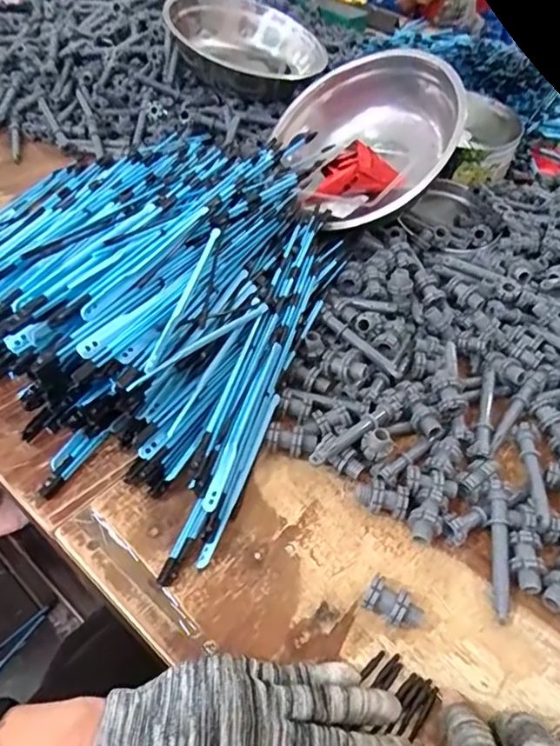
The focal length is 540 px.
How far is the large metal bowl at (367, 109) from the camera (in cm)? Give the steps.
Edges: (291, 167), (456, 71)
Real size ≈ 20.8 cm
Size in pixels = √((456 − 291)² + (167 − 71)²) = 191 px
Distance from the camera = focal length × real size / size in pixels = 540 × 20.8 / 191 = 58.8 cm
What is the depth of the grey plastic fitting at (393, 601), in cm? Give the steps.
Edges: (368, 588), (422, 621)
Real size ≈ 4.0 cm
Size in pixels = √((422 − 368)² + (621 − 588)²) = 63 px
Distance from the camera = focal length × real size / size in pixels = 540 × 4.0 / 63 = 34.3 cm
